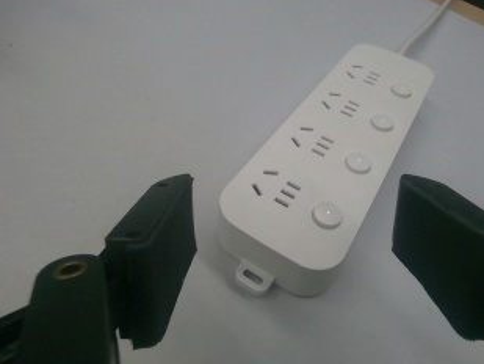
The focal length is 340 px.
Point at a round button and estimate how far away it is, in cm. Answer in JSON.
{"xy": [326, 215], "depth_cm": 16.6}
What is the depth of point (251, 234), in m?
0.158
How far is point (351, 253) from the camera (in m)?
0.191
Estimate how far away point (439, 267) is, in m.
0.082
